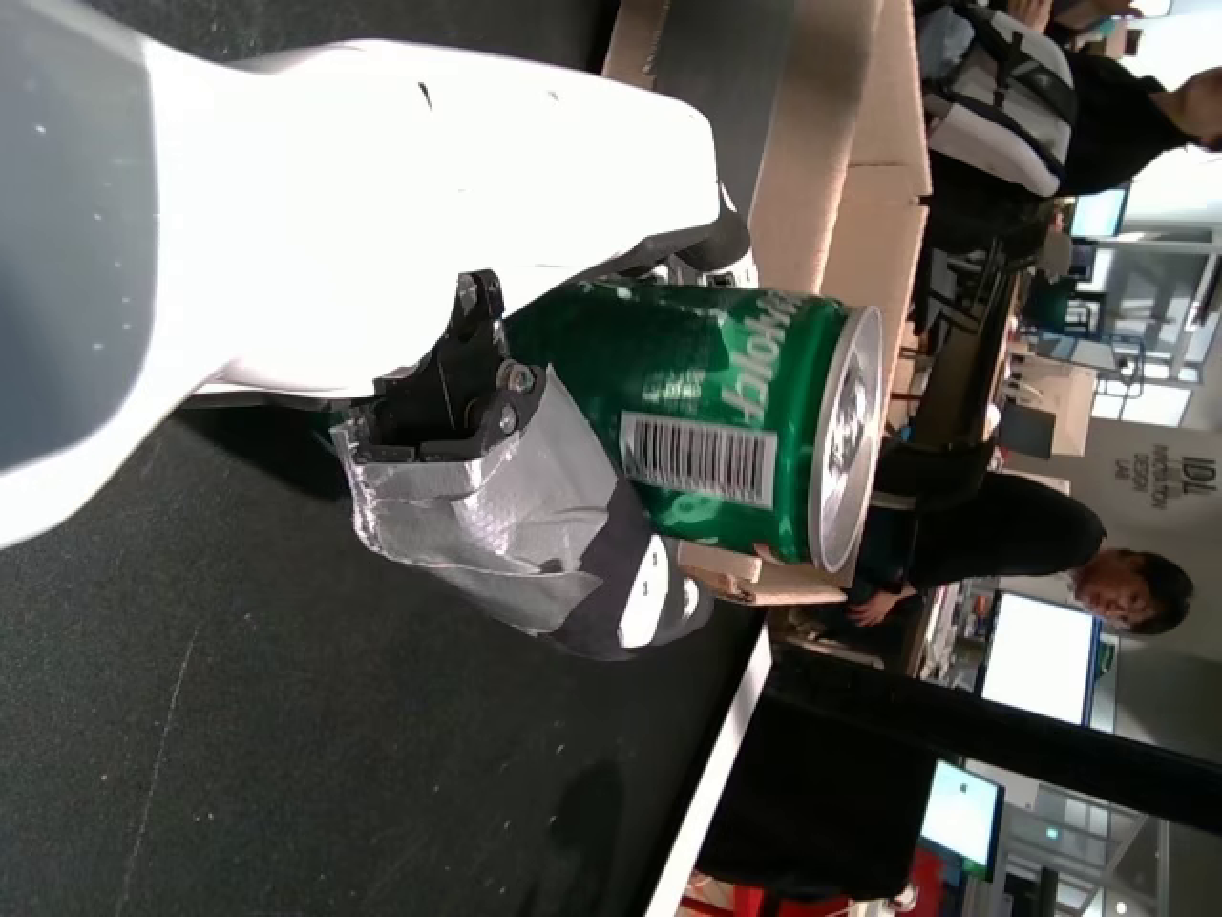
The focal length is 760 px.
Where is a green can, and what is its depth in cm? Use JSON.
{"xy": [732, 400], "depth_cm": 13.4}
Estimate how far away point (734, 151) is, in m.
0.263
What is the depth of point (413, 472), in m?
0.109
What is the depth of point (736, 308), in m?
0.139
